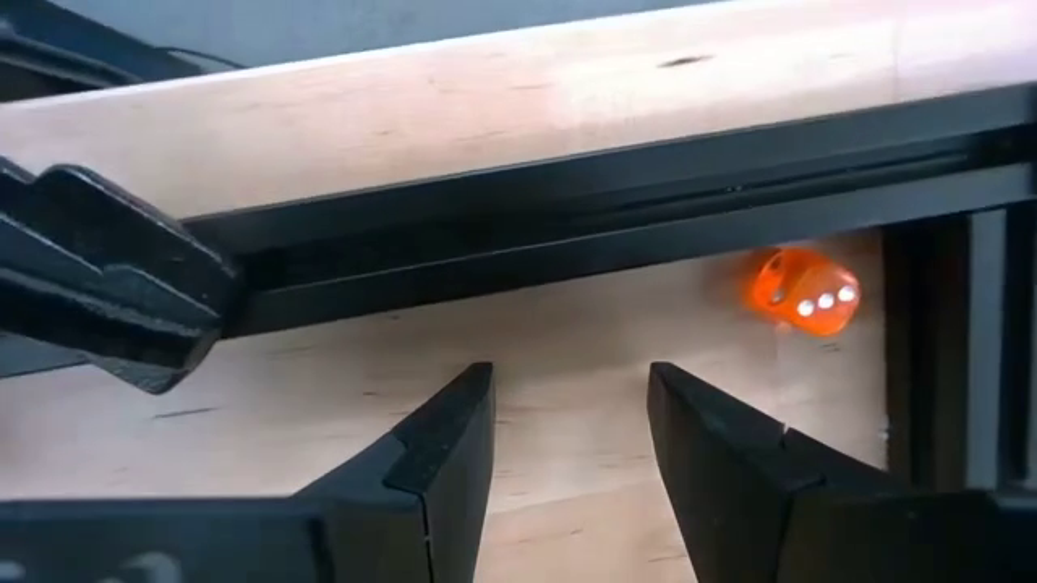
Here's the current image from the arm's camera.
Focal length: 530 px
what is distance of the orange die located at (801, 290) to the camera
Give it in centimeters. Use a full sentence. The range from the camera to the orange die located at (801, 290) is 9.6 cm.
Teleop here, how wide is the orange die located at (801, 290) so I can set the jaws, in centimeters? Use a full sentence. The orange die located at (801, 290) measures 1.9 cm across.
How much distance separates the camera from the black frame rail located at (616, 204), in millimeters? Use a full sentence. From the viewpoint of this photo, the black frame rail located at (616, 204) is 91 mm away.
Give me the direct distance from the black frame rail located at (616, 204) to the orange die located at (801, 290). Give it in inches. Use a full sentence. The 3D distance between the black frame rail located at (616, 204) and the orange die located at (801, 290) comes to 1.5 in.
